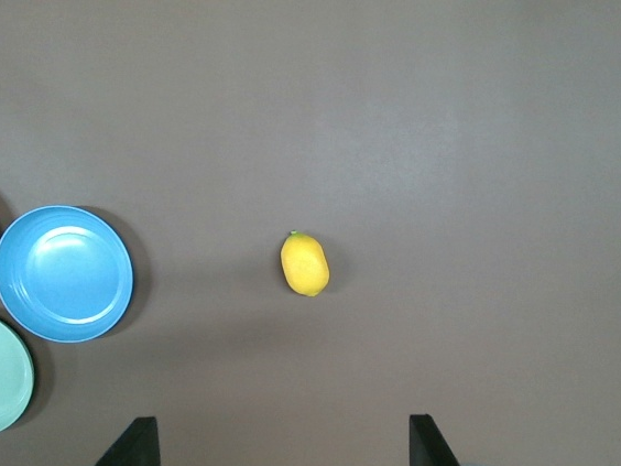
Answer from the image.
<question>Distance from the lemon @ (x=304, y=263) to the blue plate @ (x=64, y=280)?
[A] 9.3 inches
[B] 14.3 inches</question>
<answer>B</answer>
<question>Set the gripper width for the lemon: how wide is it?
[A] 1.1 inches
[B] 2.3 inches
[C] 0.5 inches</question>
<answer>B</answer>
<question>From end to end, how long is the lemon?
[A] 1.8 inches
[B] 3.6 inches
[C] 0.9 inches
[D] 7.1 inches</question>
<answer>B</answer>
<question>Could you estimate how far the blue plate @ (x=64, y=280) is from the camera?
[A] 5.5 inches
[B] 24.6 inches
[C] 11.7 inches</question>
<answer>B</answer>
